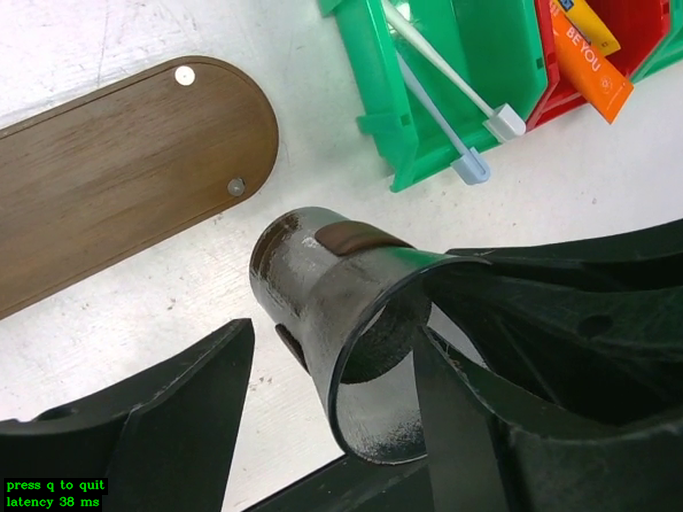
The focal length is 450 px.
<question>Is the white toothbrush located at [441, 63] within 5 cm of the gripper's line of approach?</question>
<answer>no</answer>
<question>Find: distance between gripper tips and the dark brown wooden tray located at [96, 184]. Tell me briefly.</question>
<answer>That's about 22.6 cm.</answer>
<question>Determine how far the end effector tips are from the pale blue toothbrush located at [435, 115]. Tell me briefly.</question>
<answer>Around 24.8 cm, I'd say.</answer>
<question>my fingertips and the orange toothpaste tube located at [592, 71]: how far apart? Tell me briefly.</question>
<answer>I estimate 34.5 cm.</answer>
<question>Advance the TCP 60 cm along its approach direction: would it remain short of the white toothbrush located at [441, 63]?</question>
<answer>no</answer>
